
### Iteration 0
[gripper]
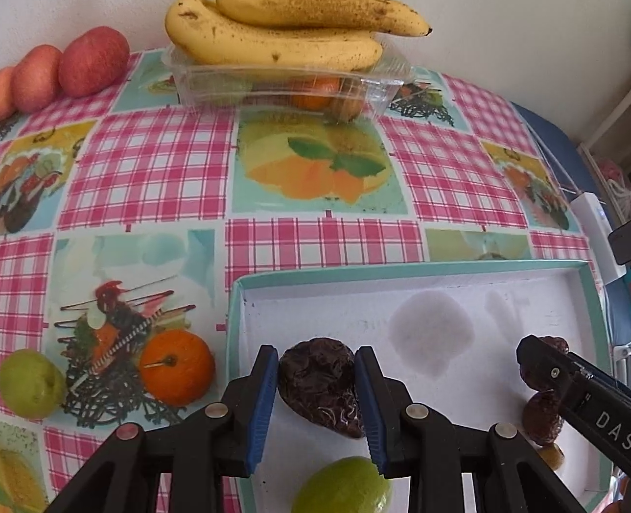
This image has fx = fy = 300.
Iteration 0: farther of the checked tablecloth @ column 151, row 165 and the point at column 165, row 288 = checked tablecloth @ column 151, row 165

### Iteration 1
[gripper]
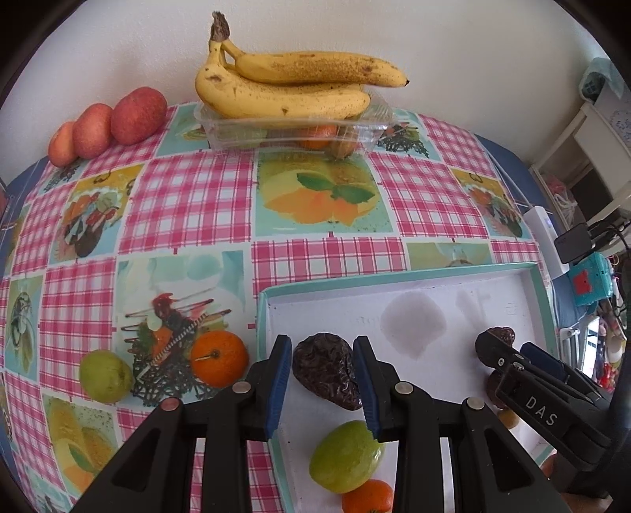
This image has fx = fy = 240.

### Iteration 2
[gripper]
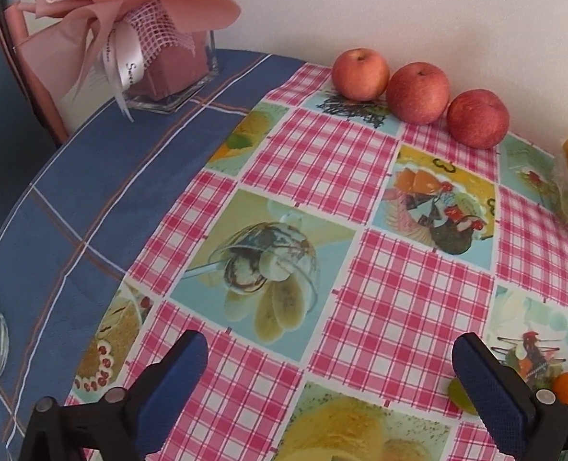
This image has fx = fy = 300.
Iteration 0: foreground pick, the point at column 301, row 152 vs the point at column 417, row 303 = point at column 417, row 303
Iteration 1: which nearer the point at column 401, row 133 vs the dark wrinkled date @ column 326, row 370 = dark wrinkled date @ column 326, row 370
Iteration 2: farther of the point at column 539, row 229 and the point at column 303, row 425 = point at column 539, row 229
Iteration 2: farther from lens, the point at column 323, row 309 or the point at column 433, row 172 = point at column 433, row 172
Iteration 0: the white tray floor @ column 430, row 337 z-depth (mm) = 160
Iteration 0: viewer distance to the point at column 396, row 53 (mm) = 203
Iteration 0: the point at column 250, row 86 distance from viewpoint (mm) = 174
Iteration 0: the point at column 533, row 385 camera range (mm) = 135
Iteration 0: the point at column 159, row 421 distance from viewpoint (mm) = 119
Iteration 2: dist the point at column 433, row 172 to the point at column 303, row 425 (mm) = 249
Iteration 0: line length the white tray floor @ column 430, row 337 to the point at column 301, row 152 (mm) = 145
